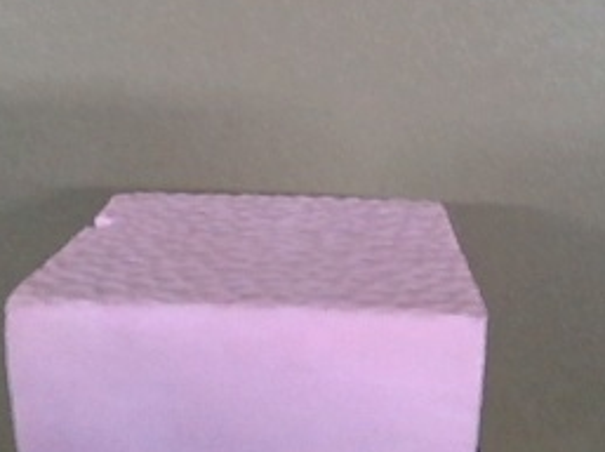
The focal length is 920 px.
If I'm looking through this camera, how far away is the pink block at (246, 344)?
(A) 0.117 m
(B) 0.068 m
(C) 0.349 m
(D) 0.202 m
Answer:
(A)
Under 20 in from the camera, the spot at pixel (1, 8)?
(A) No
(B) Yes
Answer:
(B)
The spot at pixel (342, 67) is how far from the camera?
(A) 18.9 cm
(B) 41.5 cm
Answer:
(A)
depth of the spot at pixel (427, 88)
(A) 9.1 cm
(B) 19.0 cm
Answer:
(B)
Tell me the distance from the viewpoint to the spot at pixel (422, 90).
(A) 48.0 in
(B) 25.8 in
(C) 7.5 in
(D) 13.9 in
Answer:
(C)
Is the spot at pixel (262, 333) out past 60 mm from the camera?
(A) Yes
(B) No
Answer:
(A)
